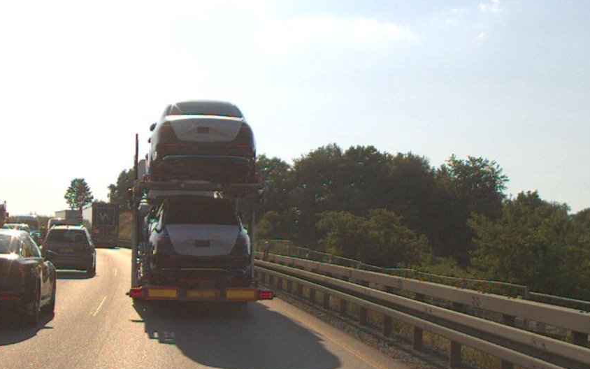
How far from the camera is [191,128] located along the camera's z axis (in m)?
19.2

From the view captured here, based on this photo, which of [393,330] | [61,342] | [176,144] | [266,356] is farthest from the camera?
[176,144]

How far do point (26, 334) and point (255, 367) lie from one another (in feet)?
15.9

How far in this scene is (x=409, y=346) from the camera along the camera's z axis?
1567 cm

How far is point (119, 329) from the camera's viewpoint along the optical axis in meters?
16.9

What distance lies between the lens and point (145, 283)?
20163mm

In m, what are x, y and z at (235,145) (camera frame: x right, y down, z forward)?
(-1.01, -0.64, 19.29)

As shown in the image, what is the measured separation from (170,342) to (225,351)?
133 cm

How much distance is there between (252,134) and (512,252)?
20.1m

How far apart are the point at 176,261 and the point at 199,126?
224cm

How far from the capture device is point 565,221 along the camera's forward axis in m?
42.2

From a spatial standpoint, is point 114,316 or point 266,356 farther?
point 114,316

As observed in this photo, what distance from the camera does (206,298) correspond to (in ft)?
63.6

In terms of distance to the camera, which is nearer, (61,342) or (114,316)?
(61,342)

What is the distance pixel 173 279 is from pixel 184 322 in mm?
2109

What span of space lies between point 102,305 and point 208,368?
10411mm

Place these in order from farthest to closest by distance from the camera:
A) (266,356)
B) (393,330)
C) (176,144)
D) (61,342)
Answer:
(176,144)
(393,330)
(61,342)
(266,356)

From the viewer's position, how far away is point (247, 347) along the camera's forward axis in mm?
14944

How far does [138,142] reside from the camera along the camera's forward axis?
2613 cm

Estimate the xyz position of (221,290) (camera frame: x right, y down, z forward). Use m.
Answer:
(-1.37, 1.87, 20.85)

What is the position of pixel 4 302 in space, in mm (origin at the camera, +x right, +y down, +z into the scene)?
(-4110, 1595, 15710)

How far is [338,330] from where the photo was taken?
700 inches
